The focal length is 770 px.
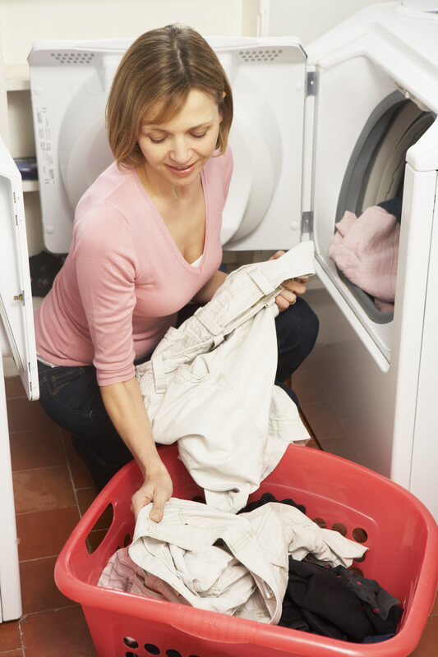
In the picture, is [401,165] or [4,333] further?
[401,165]

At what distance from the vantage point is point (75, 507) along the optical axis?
1.96 metres

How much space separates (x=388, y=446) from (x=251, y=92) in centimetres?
99

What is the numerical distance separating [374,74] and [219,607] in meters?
1.22

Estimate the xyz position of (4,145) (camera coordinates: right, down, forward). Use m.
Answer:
(-0.40, -0.34, 1.44)

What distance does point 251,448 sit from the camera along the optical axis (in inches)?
61.6

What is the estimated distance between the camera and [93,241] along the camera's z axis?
1476 millimetres

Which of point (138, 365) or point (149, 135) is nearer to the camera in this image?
point (149, 135)

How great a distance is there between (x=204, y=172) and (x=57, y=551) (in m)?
0.95

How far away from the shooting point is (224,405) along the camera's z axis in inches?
62.5

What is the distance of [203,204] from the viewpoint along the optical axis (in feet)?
5.74

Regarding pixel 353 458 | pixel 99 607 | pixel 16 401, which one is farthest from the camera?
pixel 16 401

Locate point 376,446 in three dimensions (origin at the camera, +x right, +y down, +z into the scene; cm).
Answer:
(36, 27, 177)

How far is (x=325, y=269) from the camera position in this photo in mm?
2098

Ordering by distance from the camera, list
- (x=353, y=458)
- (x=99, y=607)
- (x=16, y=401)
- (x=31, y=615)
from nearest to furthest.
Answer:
(x=99, y=607) → (x=31, y=615) → (x=353, y=458) → (x=16, y=401)

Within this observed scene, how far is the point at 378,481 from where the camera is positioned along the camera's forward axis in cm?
159

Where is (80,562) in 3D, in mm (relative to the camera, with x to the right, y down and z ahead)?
(-255, 431, 1422)

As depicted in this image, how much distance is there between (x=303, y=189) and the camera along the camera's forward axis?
217cm

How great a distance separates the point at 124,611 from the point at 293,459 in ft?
1.80

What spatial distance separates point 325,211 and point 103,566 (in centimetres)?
111

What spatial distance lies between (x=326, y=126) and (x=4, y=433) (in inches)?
46.4

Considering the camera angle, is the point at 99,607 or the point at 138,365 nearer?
the point at 99,607

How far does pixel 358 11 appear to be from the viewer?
2.21m
